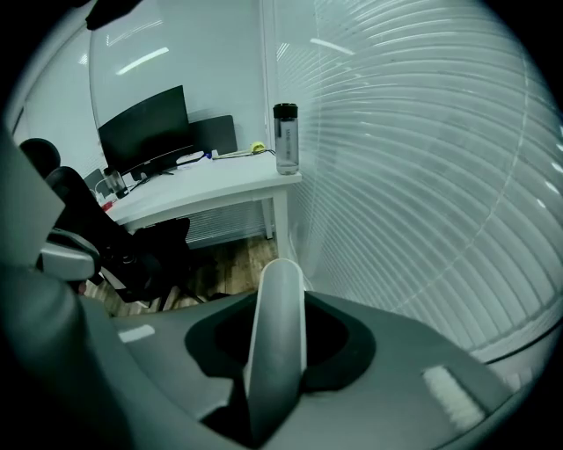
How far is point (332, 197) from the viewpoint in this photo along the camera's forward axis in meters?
0.39

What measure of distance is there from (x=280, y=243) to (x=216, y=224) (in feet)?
2.58

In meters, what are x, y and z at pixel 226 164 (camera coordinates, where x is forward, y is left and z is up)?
(0.579, 0.278, 0.287)

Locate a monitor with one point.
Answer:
(145, 132)

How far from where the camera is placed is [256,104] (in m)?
0.66

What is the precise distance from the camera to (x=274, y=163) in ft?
1.76

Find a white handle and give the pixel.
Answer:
(274, 352)

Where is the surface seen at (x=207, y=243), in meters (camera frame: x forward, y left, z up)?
(1.209, 0.769, -0.195)

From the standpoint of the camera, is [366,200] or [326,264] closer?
[366,200]

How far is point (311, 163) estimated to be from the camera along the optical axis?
456 mm

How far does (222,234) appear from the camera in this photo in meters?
1.20

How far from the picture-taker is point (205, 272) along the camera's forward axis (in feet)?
3.30

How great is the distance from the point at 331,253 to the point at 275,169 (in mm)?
371

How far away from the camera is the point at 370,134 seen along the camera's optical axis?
204mm

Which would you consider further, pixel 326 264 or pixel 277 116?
pixel 326 264

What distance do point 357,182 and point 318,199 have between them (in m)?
0.21

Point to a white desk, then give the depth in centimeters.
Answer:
(203, 190), 36.6 centimeters

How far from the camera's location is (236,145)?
763mm

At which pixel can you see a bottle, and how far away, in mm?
[286, 139], 342 mm

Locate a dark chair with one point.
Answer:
[132,256]

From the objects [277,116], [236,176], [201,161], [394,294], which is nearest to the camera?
[394,294]

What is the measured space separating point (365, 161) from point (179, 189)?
1.854 feet
